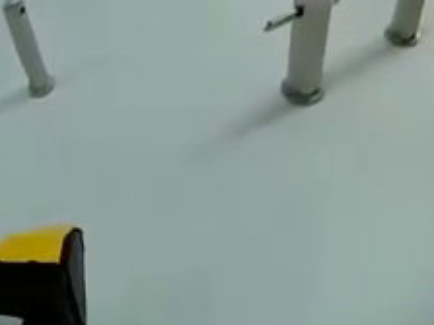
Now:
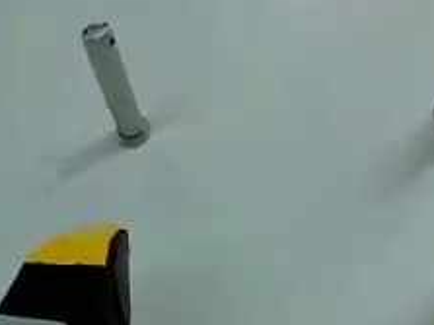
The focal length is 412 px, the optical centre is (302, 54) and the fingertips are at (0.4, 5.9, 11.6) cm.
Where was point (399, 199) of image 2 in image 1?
[227, 152]
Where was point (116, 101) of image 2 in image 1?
[27, 60]
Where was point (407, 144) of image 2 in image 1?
[246, 112]
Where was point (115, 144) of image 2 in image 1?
[26, 96]
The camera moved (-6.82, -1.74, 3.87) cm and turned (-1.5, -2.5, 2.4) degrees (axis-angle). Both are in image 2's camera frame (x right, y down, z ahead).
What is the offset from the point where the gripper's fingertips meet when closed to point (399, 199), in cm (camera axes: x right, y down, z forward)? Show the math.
Same point in image 1: (227, 152)
Lens distortion: large, but it mostly cancels out here
With the camera's turn undone = (227, 152) rotated by (1.5, 2.5, -2.4) degrees = (250, 143)
Parallax in x = 250 - 399 = -149 px
Pixels from centre = 250 - 302 = -52 px
Depth = (focal length * move right - pixels from centre * move ahead) / parallax = (412 * (-6.82) - (-52) * 3.87) / (-149) = (-2809.84 - (-201.24)) / (-149) = -2608.6 / (-149) = 17.5 cm
Right of the camera: about 4.4 cm
Down from the camera: about 6.6 cm
From the fingertips = (right, down, depth) - fingertips = (4.4, 6.6, 17.5) - (0.4, 5.9, 11.6) = (4.0, 0.7, 5.9) cm
Is that point where the fingertips would close? no
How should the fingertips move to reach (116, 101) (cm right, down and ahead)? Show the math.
Same point in image 1: (27, 60)
Lens distortion: too large to triangulate
Estimated depth: about 17.0 cm
Right of the camera: about -8.3 cm
Down from the camera: about 2.1 cm
From the fingertips = (right, down, depth) - fingertips = (-8.3, 2.1, 17.0) - (0.4, 5.9, 11.6) = (-8.7, -3.8, 5.4) cm
Is that point where the fingertips would close? no
